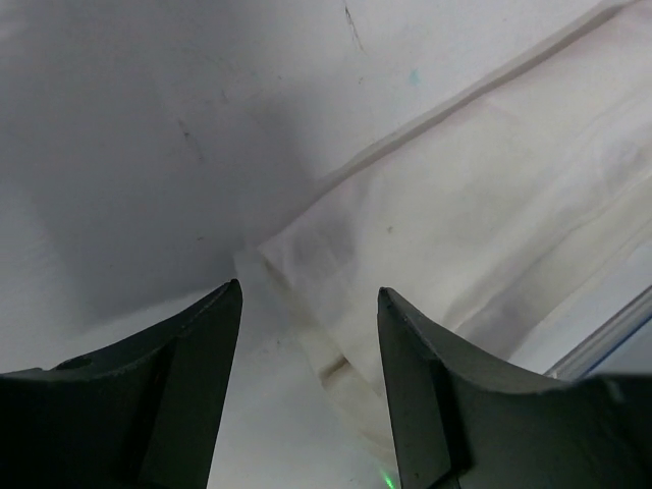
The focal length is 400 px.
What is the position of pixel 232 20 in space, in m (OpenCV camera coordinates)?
(-0.026, -0.064, 0.112)

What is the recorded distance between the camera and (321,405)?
0.765 ft

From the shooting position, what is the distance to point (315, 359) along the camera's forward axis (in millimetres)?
208

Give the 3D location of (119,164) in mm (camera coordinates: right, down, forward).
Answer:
(-60, -24, 117)

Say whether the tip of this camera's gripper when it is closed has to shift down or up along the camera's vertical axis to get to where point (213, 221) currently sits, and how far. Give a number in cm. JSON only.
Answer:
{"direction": "up", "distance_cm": 2.7}

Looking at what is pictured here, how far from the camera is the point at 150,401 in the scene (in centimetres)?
7.4

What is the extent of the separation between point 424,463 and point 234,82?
0.113 metres

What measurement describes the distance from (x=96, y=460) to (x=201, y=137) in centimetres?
9.2

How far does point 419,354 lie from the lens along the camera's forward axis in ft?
0.283

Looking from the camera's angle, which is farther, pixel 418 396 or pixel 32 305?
pixel 32 305

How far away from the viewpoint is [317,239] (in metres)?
0.166

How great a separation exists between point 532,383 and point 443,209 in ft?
0.421

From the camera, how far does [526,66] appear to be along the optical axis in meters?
0.174

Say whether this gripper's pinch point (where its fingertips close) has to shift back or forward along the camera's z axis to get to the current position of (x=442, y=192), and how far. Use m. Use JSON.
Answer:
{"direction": "forward", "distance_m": 0.032}

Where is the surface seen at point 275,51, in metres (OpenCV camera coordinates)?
(-0.015, -0.060, 0.122)

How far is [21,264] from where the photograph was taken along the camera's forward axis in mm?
117

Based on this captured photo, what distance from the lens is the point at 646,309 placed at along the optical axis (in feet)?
1.475

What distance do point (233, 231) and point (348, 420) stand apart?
169mm

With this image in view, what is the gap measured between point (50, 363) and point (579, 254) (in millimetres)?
316

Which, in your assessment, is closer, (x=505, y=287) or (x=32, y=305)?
(x=32, y=305)

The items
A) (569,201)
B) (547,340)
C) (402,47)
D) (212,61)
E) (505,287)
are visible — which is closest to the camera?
(212,61)

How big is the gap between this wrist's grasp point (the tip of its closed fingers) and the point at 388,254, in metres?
0.055

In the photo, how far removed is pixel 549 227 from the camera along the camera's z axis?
9.39 inches

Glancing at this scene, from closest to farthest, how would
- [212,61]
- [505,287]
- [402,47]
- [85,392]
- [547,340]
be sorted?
[85,392] → [212,61] → [402,47] → [505,287] → [547,340]

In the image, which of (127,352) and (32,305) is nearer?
(127,352)

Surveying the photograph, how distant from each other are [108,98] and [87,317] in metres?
0.074

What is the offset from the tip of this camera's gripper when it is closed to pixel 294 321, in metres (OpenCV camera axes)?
(-0.008, 0.017, 0.036)
